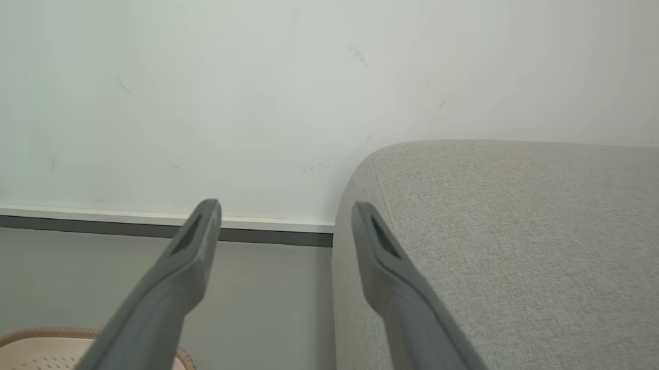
Determine the additional camera distance of the spot at (530,255) over the spot at (601,366). Use m. Roughly is fine. Reply in plain English. 0.08 metres more distance.
Please tell me the depth of the spot at (321,222) as seen from the camera. Use m. Roughly is fine. Reply in plain English. I'd say 0.75 metres.
Checking: how far is the spot at (51,14) from the spot at (321,222) in m? Roughly is fine. Reply in plain English. About 0.64 metres, straight-line.
If I'm looking through this camera, how far away is the spot at (51,14) in m? Roughly is fine. Reply in plain English. It's about 0.50 metres away.
